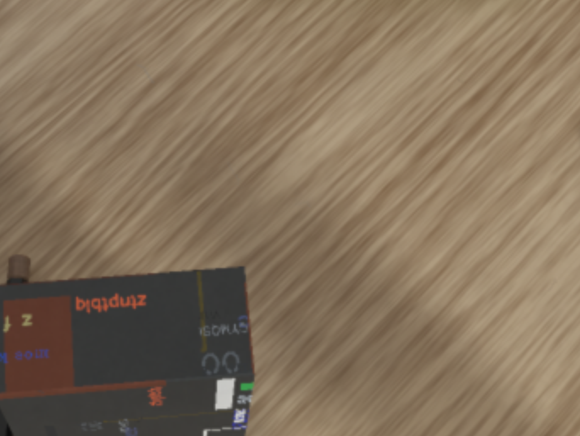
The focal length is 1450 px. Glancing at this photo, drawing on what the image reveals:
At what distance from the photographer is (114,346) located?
0.517 m

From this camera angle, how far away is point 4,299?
1.708 feet

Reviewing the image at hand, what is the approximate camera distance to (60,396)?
1.696 ft

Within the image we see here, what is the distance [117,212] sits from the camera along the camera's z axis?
2.315 feet

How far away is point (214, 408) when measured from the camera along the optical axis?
55.7 centimetres
